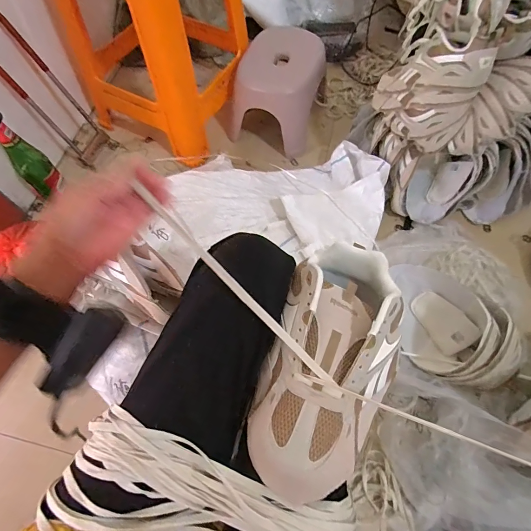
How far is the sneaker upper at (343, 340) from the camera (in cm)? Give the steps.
Opposite edges: (368, 249), (284, 501)
Physical size ≈ 27.9 cm
Size in pixels = √((368 - 284)² + (501 - 249)²) = 266 px
Focal length ≈ 340 px
Depth = focal length · physical size / size in pixels = 340 · 27.9 / 266 = 35.7 cm
